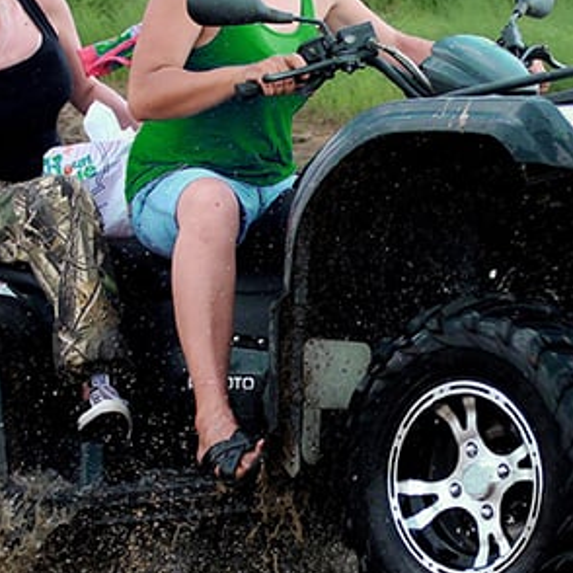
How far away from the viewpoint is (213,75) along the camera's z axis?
5.25 meters

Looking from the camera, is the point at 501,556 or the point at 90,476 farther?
the point at 90,476

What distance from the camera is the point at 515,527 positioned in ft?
15.9

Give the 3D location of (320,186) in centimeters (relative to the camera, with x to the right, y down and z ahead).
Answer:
(7, -21, 507)

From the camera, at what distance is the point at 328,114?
1560 centimetres

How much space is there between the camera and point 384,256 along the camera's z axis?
5324 mm

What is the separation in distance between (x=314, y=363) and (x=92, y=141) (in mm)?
1225

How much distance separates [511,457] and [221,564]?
137 centimetres

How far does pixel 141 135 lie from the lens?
5.59 metres

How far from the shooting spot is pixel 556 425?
4.68 meters

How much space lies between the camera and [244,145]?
548 centimetres

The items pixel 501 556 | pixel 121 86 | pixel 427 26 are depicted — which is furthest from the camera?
pixel 427 26

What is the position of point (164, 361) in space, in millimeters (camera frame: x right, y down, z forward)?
(-290, 179, 5685)

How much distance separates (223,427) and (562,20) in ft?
54.3

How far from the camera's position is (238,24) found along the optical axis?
497cm

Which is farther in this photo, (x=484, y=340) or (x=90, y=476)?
(x=90, y=476)

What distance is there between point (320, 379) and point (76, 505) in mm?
756

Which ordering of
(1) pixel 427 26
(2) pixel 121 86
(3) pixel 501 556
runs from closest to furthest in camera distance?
(3) pixel 501 556 → (2) pixel 121 86 → (1) pixel 427 26

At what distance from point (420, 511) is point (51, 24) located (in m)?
2.03

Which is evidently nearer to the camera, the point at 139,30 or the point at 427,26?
the point at 139,30

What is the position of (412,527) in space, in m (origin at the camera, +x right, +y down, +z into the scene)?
(0.26, 0.50, 4.94)

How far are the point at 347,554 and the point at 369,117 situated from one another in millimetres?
1454

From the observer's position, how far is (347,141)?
495 centimetres
